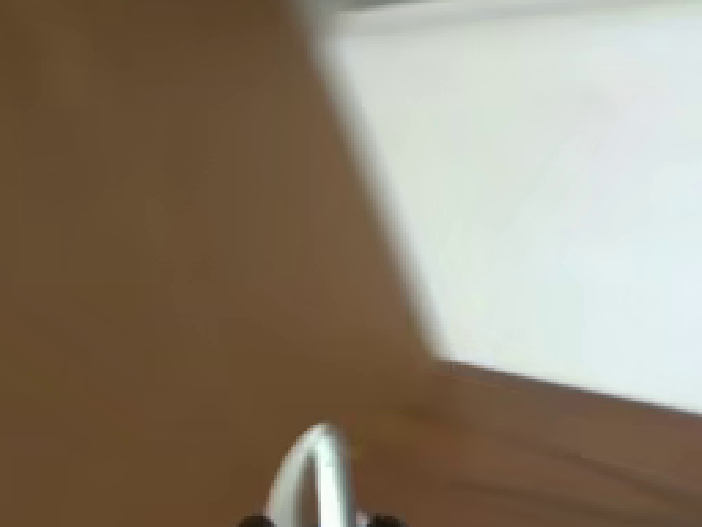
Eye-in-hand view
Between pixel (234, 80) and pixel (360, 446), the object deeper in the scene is pixel (360, 446).
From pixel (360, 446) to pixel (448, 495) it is 11.6 cm.
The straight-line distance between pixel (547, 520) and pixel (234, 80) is 42.1 cm.
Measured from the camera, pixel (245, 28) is 69.4 cm away.
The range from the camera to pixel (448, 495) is 76.1 cm.
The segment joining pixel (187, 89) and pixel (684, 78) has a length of 34.8 cm.
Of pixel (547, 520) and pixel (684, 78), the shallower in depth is pixel (684, 78).
